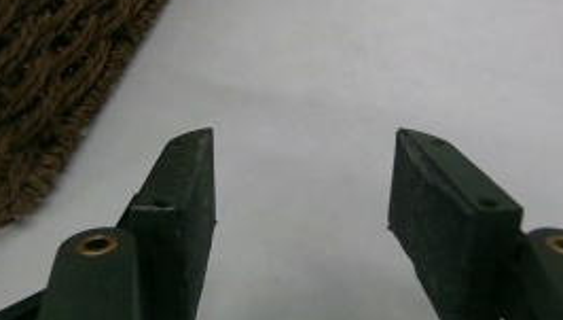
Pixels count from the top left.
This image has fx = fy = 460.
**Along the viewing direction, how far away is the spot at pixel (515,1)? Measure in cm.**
about 20.6 cm

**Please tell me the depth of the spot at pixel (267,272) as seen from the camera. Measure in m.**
about 0.130 m

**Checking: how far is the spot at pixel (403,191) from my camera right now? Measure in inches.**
about 3.8 in

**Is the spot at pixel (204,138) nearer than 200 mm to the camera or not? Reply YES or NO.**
YES

